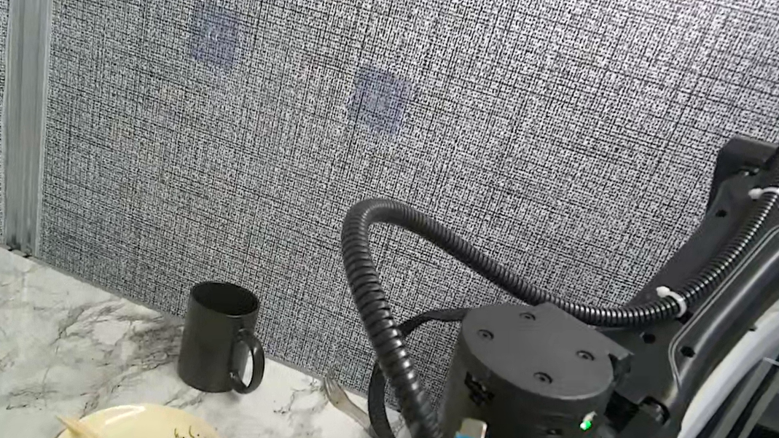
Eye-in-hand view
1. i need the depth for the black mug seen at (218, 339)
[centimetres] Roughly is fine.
53 centimetres
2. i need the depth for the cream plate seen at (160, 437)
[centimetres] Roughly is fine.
46 centimetres
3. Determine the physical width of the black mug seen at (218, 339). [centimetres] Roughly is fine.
8 centimetres
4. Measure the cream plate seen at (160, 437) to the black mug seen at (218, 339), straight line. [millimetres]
110 millimetres
